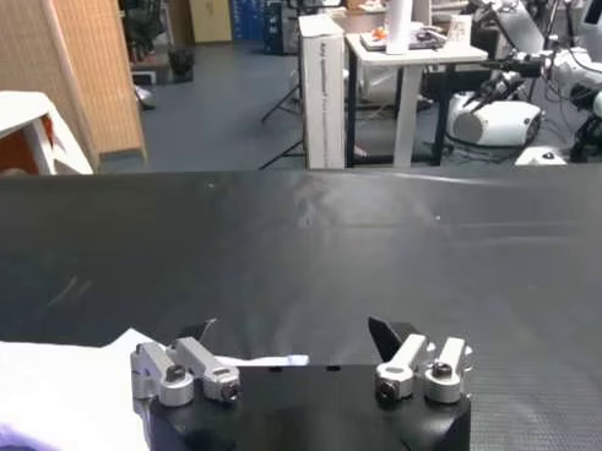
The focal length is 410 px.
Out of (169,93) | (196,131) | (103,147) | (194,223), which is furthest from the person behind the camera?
(169,93)

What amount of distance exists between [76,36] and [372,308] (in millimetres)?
2311

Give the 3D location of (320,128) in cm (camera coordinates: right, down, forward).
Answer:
(5.7, -29.5, 123.4)

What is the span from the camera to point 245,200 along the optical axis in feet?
1.629

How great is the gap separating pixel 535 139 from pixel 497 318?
2.760 metres

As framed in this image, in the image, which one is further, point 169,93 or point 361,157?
point 169,93

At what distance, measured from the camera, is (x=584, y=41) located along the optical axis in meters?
1.507

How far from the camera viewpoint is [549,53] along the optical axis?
4.296 ft

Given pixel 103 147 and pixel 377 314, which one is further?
pixel 103 147

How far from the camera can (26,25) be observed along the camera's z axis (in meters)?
1.823

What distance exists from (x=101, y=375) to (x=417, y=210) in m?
0.353

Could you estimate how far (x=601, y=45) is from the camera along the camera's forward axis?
148.0 centimetres

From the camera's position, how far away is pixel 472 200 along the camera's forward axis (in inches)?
18.73

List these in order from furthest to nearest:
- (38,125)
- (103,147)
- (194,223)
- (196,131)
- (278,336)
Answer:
(196,131), (103,147), (38,125), (194,223), (278,336)

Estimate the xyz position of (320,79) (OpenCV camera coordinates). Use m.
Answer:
(0.054, -0.417, 1.161)

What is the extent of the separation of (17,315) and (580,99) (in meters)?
1.978

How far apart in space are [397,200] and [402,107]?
1.002 meters

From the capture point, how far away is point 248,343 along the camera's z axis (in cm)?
30.6

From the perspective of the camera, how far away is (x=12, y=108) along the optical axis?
99.2 centimetres

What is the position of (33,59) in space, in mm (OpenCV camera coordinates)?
(-1317, -818, 1904)

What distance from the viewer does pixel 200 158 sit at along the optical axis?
269.1 centimetres

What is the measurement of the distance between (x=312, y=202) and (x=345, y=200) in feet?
0.130

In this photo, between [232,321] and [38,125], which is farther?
[38,125]
